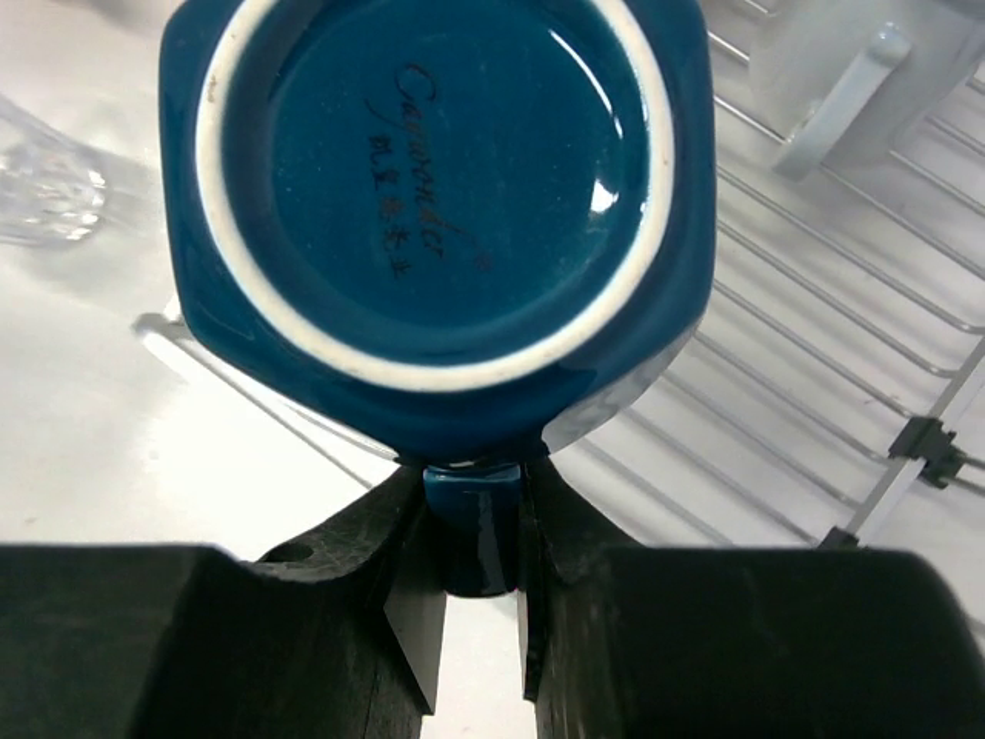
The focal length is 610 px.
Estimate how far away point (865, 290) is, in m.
0.314
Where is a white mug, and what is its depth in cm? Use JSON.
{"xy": [847, 73], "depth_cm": 21.4}
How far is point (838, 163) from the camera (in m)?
0.311
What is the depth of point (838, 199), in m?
0.315
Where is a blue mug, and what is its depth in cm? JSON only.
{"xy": [442, 203], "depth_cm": 7.8}
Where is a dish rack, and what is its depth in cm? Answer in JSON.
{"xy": [842, 331], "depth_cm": 31.5}
